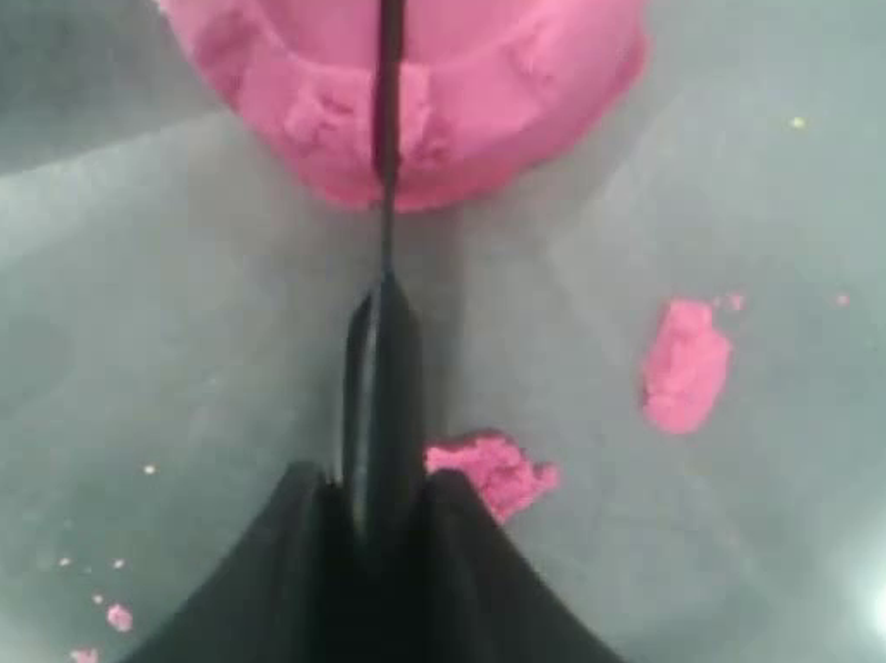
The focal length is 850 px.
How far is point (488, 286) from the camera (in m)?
0.135
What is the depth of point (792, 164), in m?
0.132
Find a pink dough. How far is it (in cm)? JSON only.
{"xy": [688, 353], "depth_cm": 13.5}
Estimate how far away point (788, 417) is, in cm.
13.6
